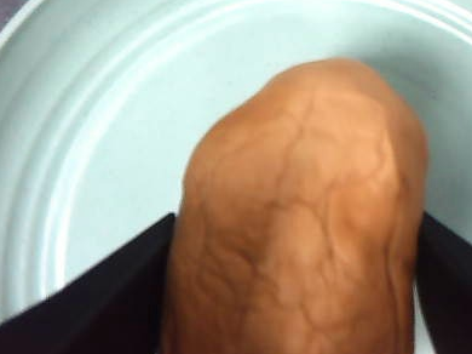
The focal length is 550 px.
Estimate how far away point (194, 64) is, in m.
0.16
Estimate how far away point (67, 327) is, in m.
0.08
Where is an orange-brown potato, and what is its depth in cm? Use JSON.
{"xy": [292, 263], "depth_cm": 8.7}
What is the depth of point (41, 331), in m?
0.08
